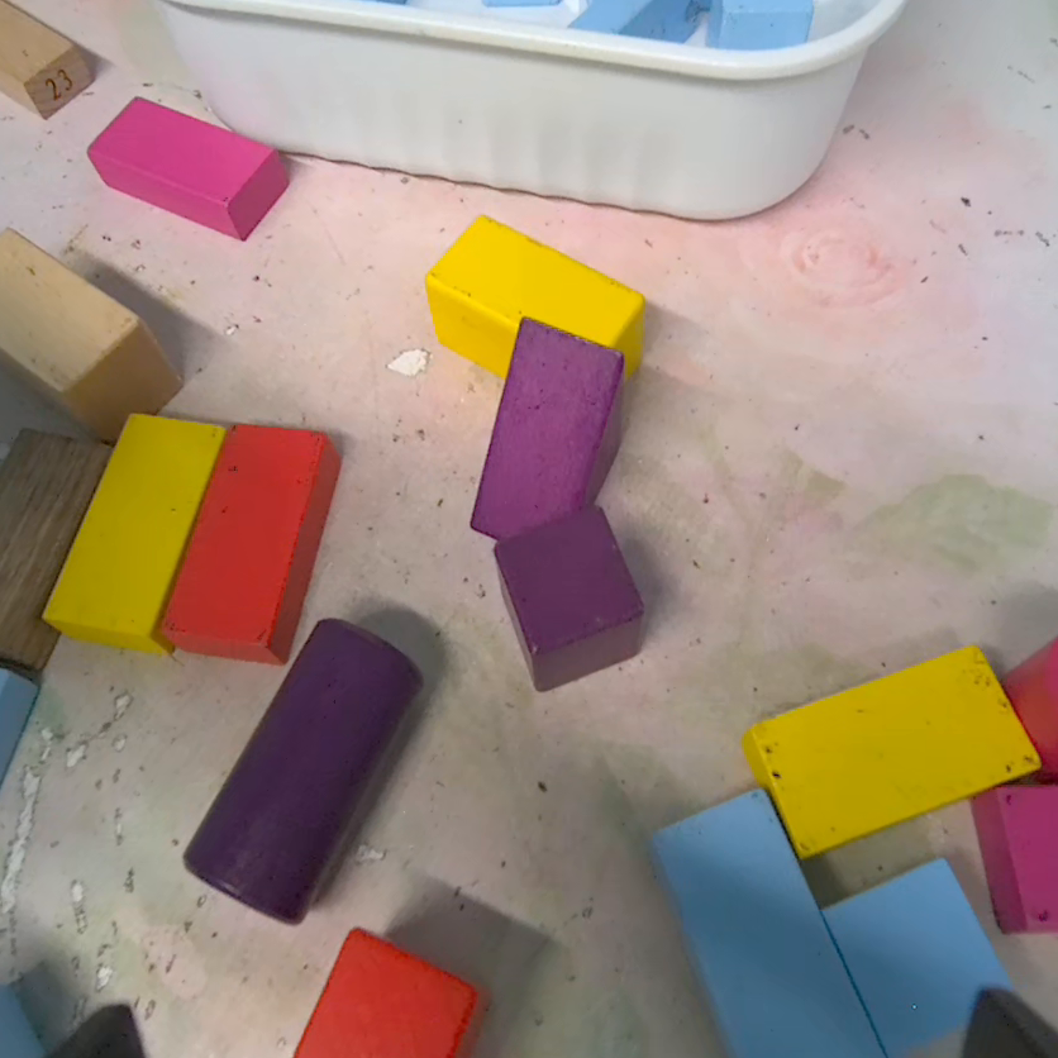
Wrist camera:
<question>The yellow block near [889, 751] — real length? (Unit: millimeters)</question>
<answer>Estimated 60 mm.</answer>
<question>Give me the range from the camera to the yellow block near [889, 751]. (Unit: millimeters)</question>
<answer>I'd say 196 mm.</answer>
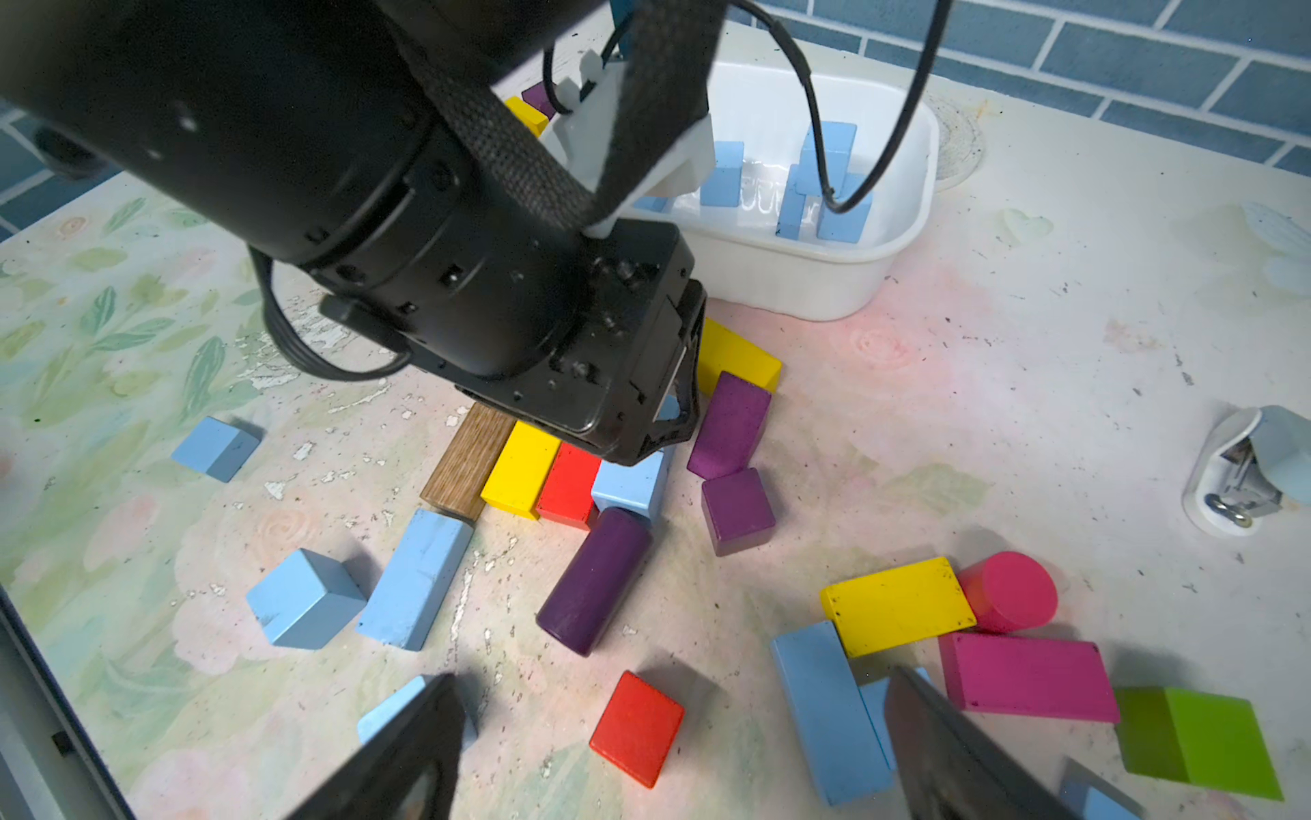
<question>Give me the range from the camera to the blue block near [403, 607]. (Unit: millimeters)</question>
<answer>I'd say 223 mm.</answer>
